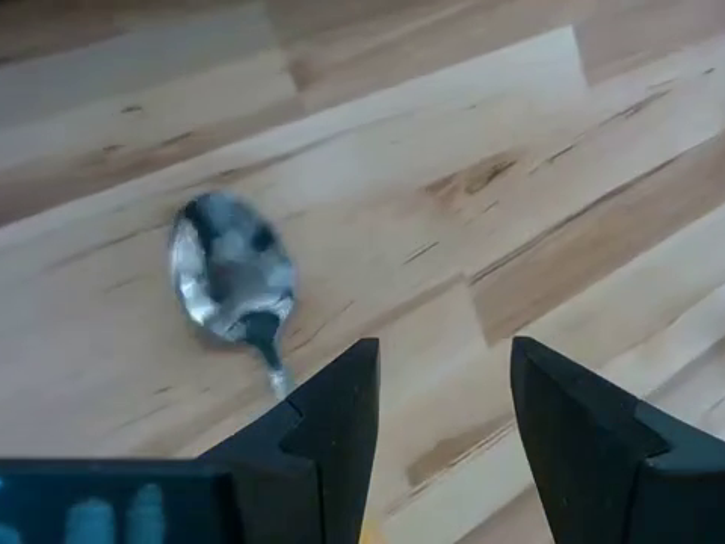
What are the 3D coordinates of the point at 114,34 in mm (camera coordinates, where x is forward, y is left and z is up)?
(172, 83, 80)

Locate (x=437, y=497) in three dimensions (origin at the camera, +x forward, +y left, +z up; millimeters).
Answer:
(243, -38, -114)

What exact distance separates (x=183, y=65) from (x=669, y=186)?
26.5 centimetres

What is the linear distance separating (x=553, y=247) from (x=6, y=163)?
23.1 cm

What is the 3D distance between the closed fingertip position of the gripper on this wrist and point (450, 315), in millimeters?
127

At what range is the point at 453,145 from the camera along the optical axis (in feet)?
0.727

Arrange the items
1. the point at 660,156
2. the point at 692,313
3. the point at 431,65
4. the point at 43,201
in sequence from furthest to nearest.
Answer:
the point at 692,313 → the point at 660,156 → the point at 431,65 → the point at 43,201

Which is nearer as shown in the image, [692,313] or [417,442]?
[417,442]

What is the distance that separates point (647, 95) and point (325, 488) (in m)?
0.286

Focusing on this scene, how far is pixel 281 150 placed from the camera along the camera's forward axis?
0.196m

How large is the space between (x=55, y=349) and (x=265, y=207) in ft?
0.288

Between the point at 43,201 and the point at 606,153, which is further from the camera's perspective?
the point at 606,153

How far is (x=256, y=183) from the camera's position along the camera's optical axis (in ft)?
0.637

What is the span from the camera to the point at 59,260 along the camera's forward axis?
0.175m

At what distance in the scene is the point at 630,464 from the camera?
0.058 m

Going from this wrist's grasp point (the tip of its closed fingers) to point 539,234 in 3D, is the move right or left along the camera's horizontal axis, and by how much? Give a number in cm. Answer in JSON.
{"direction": "right", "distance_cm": 7.1}

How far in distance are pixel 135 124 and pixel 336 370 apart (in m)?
0.136

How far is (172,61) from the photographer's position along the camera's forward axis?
0.587 ft

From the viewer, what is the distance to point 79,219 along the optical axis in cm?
17.6

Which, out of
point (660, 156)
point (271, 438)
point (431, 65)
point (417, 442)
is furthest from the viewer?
point (660, 156)

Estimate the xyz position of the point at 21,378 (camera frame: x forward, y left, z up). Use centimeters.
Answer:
(17.6, 11.5, -3.6)

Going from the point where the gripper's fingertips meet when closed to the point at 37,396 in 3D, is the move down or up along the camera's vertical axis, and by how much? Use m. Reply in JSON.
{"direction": "down", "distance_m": 0.023}

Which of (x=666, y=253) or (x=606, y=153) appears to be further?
(x=666, y=253)

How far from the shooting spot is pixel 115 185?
178 mm

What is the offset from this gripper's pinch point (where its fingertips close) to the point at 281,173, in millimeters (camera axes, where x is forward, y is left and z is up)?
(89, 51, 59)

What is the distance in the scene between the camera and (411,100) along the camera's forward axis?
0.694 ft

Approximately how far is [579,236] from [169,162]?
0.201 m
